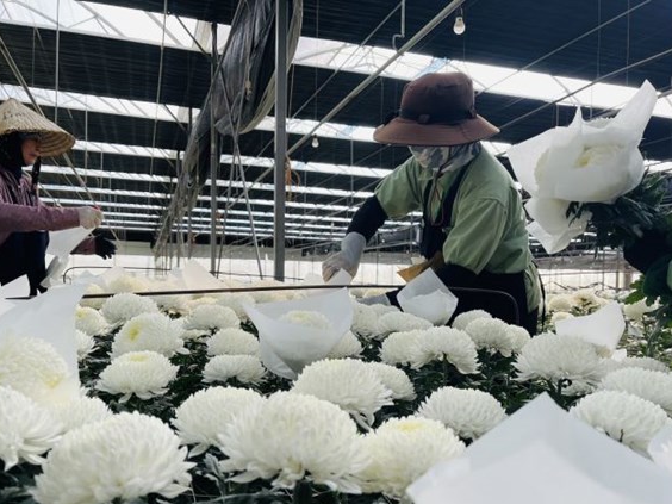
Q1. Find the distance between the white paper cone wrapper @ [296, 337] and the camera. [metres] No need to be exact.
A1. 1.40

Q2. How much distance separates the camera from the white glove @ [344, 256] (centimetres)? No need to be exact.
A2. 261

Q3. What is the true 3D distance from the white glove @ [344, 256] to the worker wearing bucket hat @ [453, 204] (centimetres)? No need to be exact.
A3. 38

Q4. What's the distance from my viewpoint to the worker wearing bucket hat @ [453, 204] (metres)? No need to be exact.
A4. 2.44

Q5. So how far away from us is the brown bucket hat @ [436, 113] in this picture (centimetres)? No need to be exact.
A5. 243

